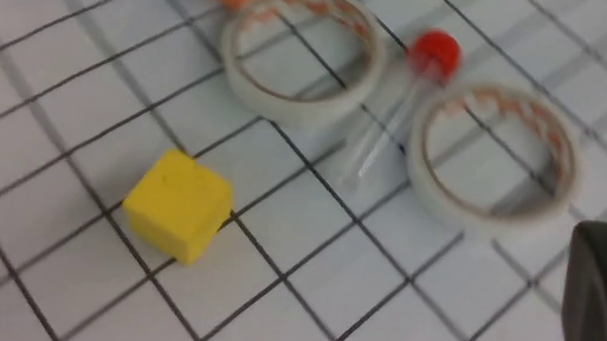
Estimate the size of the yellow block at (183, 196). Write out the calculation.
Real size ≈ 4.4 cm
Opposite edges: (151, 242), (204, 168)
Size in the image = √((204 - 151)² + (242 - 168)²) = 91 px
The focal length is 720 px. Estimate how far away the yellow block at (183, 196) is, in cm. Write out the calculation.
Depth = focal length × real size / size in the image = 720 × 4.4 / 91 = 34.8 cm
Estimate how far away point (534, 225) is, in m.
0.368
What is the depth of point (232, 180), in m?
0.375
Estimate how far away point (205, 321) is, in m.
0.335
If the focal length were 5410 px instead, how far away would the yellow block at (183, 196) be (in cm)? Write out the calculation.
Depth = focal length × real size / size in the image = 5410 × 4.4 / 91 = 261.6 cm
